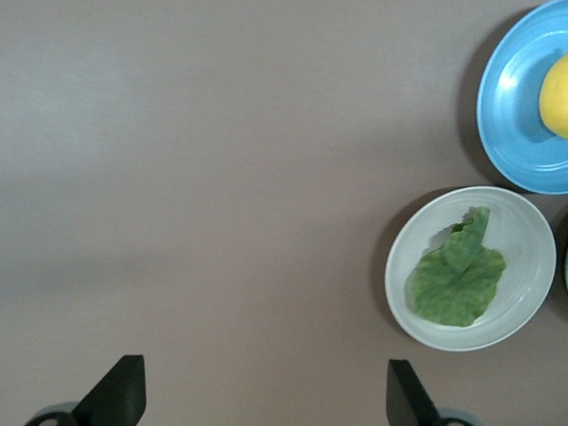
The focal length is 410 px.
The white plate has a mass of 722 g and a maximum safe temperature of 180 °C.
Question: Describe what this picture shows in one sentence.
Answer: A robot gripper's two dark fingers hover over a plain greyish-beige surface, with a green leaf on a white plate and a yellow object on a blue plate at the right.

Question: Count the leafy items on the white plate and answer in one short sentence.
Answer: There is one leafy item on the white plate.

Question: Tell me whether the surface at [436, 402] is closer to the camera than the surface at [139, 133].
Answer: nope

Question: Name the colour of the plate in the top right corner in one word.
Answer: Blue

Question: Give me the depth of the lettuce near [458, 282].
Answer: 0.469 m, roughly.

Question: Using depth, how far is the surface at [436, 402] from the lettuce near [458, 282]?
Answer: That's roughly 0.174 m.

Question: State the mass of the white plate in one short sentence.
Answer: The white plate has a mass of 722 g.

